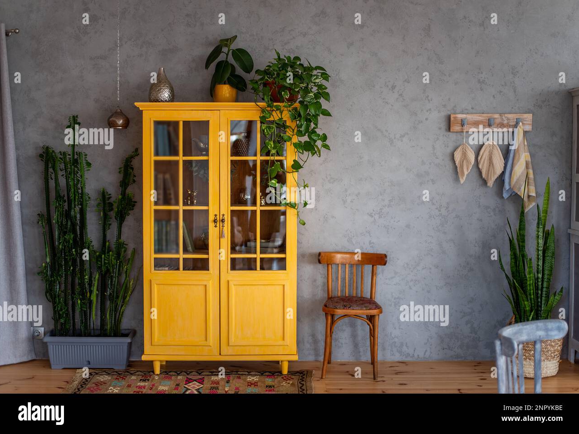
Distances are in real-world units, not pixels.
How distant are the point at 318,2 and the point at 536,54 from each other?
1.65m

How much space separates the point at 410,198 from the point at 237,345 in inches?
65.1

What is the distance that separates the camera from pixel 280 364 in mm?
3705

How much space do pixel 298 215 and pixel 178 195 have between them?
0.90 meters

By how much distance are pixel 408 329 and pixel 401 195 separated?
1009 millimetres

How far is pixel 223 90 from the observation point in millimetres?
3526

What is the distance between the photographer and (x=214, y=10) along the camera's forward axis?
12.4 feet

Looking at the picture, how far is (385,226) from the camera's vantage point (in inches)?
153

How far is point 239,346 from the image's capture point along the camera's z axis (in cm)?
352

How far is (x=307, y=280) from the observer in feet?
12.7

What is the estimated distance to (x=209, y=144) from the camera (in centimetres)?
347

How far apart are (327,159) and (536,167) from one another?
5.10ft

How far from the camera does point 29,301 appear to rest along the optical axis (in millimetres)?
3888

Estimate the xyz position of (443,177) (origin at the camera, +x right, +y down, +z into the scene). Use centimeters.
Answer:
(115, -30, 387)

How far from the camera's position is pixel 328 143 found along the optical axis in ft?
12.6

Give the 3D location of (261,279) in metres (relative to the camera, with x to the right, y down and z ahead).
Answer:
(-0.19, 0.42, 3.51)

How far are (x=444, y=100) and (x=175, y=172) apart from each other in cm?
201

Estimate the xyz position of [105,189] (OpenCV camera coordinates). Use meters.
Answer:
(-1.37, -0.20, 3.86)
